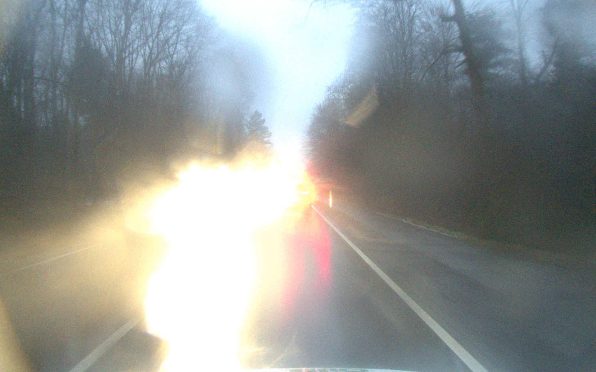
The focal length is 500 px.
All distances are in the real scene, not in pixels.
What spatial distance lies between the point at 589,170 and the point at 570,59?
12.3ft

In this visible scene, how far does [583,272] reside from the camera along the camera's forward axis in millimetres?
9937

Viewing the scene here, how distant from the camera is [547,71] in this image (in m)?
18.4

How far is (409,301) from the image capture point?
6.71m

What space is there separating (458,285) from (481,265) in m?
2.52

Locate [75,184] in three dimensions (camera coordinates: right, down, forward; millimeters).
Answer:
(-13809, 98, 30396)

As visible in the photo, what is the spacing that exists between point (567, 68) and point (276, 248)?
42.8ft

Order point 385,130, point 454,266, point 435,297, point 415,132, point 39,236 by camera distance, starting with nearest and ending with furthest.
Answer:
point 435,297
point 454,266
point 39,236
point 415,132
point 385,130

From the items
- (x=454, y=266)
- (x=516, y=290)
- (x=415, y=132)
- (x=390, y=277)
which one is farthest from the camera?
(x=415, y=132)

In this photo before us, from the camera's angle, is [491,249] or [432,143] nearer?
[491,249]

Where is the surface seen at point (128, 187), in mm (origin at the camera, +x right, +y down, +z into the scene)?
(-14269, 349, 41040)

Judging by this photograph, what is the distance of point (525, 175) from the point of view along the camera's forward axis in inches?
875

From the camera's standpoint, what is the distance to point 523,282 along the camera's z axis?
26.8ft

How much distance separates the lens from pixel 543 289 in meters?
7.72

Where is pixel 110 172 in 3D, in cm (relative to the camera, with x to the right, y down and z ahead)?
(-1474, -75, 3834)

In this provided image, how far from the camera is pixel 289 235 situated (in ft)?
70.2

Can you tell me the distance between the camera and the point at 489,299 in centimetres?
710

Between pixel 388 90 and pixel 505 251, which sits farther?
pixel 388 90

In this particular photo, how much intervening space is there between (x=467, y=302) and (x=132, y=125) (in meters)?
36.9

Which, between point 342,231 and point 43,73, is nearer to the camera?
point 342,231

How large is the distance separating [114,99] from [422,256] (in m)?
33.3

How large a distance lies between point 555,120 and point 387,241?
29.1 feet

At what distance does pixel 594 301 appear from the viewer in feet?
23.1
